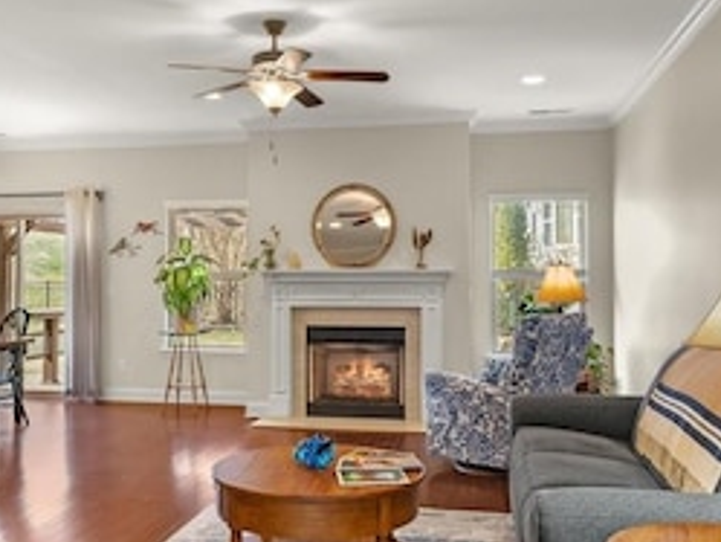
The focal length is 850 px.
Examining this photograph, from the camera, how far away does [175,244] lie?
8.46m

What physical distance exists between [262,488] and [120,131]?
583 cm

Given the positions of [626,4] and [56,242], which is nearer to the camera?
[626,4]

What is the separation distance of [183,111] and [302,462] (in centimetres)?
440

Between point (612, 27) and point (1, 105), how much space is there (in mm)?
4764

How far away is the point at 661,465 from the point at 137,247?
6.17 metres

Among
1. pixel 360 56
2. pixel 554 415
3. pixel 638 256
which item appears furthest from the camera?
pixel 638 256

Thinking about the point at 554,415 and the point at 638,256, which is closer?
the point at 554,415

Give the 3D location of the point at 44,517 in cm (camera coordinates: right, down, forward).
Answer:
(-169, 131, 441)

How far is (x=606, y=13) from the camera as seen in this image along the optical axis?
4703 millimetres

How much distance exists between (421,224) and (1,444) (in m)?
3.89

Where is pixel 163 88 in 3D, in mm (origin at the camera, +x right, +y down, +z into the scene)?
(-1480, -1355, 6244)

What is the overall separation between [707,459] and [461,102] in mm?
4435

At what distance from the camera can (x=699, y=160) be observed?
475cm

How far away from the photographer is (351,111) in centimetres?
715

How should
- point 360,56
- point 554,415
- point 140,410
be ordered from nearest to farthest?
1. point 554,415
2. point 360,56
3. point 140,410

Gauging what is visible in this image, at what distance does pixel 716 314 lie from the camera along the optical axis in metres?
2.03

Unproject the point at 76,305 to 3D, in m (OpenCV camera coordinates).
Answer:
(-2.90, 0.35, 8.43)

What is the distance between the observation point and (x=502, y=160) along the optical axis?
818cm

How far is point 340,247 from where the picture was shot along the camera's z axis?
7.55m

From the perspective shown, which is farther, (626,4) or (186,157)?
(186,157)

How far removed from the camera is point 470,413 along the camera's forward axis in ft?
17.3

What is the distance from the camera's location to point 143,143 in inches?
333
